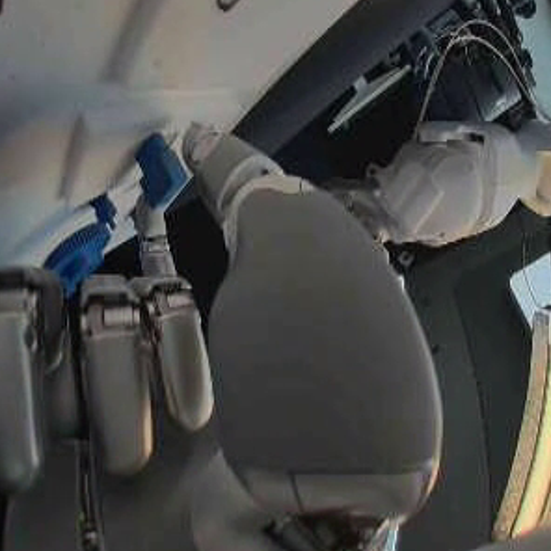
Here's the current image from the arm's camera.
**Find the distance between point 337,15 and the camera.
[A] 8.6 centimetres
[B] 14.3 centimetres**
[B] 14.3 centimetres

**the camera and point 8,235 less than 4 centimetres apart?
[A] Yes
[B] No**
[B] No

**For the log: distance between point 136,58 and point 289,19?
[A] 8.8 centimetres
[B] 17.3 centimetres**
[A] 8.8 centimetres

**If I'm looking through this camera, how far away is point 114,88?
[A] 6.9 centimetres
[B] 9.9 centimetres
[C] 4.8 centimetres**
[A] 6.9 centimetres

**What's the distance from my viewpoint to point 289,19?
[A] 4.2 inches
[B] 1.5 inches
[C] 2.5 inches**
[A] 4.2 inches

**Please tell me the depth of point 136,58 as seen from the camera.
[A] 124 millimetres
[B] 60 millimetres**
[B] 60 millimetres

